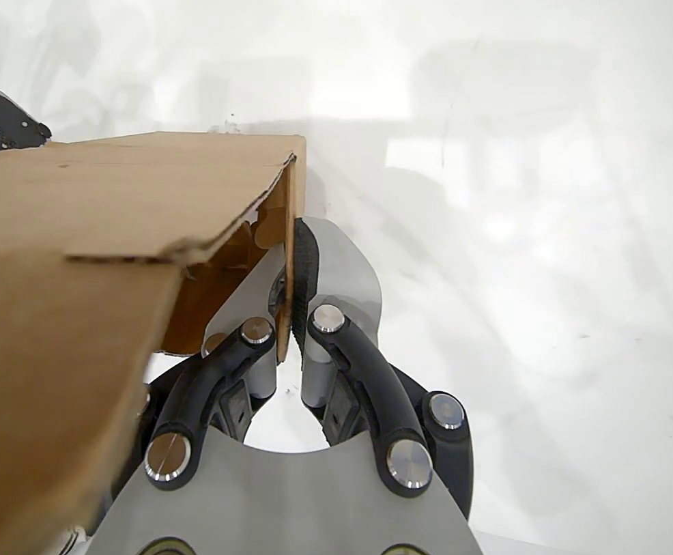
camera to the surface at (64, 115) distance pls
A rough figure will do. 21cm.
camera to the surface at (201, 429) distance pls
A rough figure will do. 7cm.
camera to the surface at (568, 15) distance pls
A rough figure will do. 14cm.
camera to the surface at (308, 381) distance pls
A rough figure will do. 10cm.
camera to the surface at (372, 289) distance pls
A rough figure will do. 10cm.
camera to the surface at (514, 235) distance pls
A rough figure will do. 18cm.
